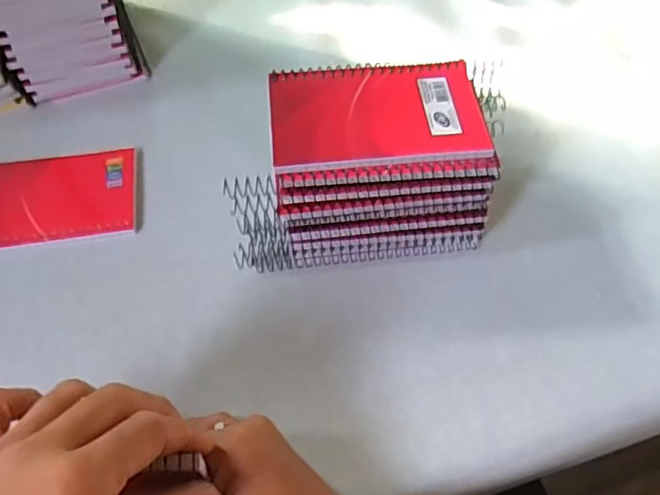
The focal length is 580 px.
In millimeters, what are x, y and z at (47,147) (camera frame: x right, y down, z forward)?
(-223, -79, 456)

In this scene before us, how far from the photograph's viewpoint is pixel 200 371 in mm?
357

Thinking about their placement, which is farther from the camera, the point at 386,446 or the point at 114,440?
the point at 386,446

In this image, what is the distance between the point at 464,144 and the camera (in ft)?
1.134

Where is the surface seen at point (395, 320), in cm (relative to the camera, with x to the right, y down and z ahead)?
(4.3, 4.7, 37.9)

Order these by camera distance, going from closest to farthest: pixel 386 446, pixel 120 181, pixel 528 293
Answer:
pixel 386 446, pixel 528 293, pixel 120 181

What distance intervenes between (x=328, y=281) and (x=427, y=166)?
103 mm

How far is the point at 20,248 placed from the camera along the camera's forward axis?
0.405 meters

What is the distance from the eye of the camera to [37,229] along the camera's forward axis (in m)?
0.413

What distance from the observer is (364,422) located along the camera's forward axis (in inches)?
13.56

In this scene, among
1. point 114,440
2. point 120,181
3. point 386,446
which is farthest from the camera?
point 120,181

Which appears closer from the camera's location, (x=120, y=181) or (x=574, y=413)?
(x=574, y=413)

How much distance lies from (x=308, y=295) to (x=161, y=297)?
9.8cm

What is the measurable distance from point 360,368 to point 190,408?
0.105 m

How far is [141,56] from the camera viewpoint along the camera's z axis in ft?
1.676

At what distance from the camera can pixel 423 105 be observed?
1.187 ft

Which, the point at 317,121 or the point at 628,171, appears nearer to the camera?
the point at 317,121

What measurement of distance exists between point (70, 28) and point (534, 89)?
0.382m

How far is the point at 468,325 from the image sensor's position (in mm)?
379

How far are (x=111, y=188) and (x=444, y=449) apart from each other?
0.975 ft

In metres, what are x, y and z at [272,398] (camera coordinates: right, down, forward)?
(-0.035, 0.091, 0.351)

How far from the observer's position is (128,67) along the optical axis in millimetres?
490

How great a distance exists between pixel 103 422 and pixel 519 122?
380 mm
